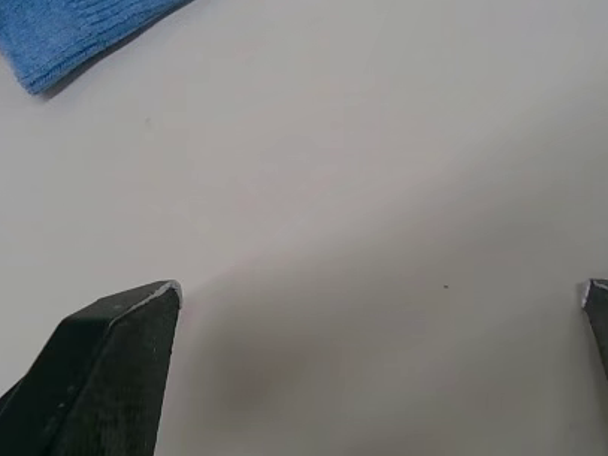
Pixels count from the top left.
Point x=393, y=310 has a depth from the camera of 10.6 centimeters.
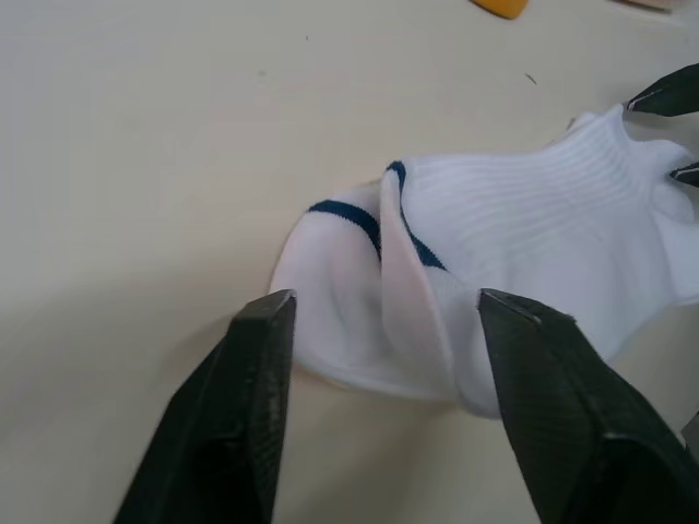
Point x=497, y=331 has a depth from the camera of 8.7 centimeters.
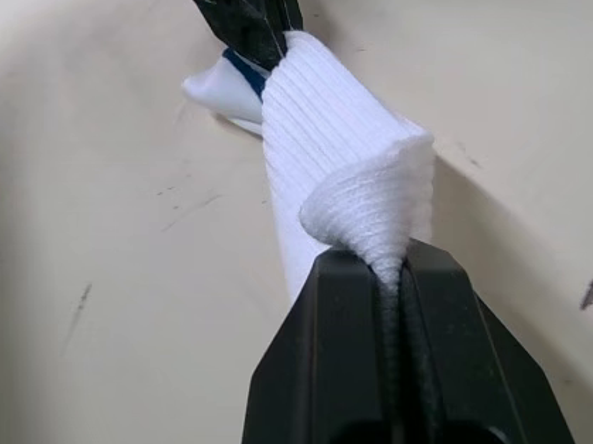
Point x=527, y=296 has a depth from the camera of 11.9 centimeters.
